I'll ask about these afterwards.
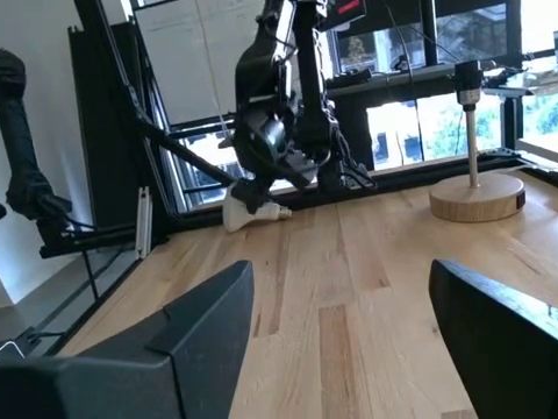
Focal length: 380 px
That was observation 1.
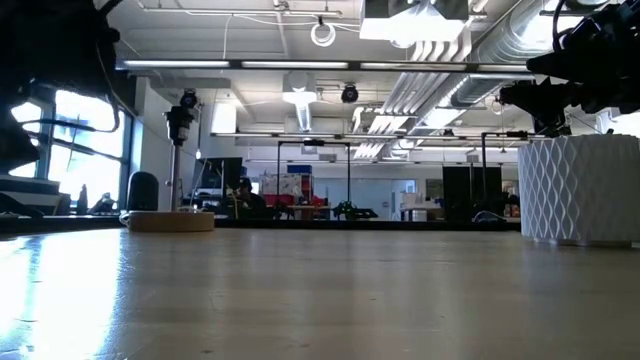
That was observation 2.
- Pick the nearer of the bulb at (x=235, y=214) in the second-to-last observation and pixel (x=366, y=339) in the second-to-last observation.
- Pixel (x=366, y=339) in the second-to-last observation.
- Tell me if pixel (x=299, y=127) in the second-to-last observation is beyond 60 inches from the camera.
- No.
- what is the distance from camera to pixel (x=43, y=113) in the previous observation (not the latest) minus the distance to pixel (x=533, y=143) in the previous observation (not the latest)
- Roughly 83.8 inches.
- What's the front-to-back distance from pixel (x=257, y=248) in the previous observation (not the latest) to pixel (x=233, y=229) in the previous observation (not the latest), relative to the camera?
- Roughly 4.0 inches.
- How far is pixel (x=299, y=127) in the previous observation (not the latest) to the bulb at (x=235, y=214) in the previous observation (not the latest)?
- Roughly 7.9 inches.
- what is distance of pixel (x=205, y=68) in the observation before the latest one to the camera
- Roughly 112.4 inches.
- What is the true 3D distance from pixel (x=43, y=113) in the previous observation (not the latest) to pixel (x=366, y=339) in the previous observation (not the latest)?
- Roughly 133.8 inches.
